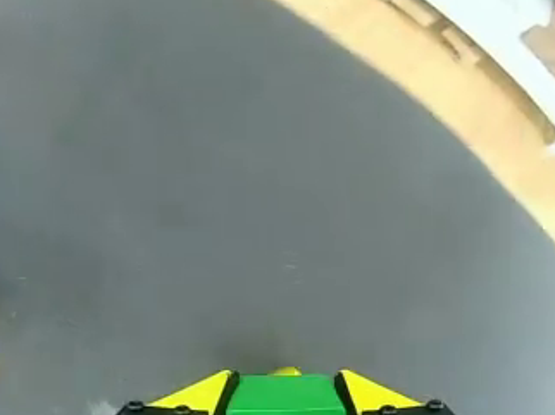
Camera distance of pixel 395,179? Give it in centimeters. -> 20.7 centimeters
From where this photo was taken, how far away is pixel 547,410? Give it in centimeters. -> 19.1 centimeters
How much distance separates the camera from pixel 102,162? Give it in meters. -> 0.185 meters
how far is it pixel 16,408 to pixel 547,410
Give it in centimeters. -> 36.9 centimeters
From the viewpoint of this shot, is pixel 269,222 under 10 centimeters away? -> No
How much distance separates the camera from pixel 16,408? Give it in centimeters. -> 14.6 centimeters
